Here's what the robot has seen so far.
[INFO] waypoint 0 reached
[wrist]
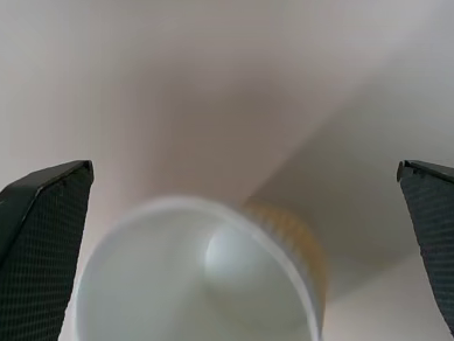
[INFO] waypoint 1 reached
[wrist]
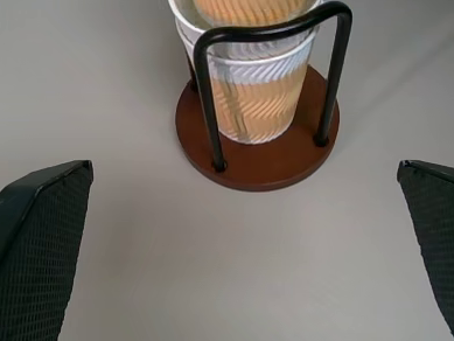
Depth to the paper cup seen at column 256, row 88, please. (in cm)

22.4

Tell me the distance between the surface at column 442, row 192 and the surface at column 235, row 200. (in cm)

19.2

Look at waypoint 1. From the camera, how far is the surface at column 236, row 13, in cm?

18.8

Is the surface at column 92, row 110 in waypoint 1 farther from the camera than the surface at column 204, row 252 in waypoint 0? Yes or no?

Yes

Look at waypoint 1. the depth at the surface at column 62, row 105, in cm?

31.5

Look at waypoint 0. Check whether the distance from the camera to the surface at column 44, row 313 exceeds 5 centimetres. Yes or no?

Yes

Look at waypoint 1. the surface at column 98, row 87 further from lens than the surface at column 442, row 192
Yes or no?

Yes

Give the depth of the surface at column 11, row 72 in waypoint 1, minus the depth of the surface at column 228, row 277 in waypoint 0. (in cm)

12.2

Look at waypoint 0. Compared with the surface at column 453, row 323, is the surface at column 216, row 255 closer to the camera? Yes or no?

No

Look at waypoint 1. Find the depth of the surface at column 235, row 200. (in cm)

27.8

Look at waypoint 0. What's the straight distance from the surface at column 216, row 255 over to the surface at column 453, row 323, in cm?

13.4

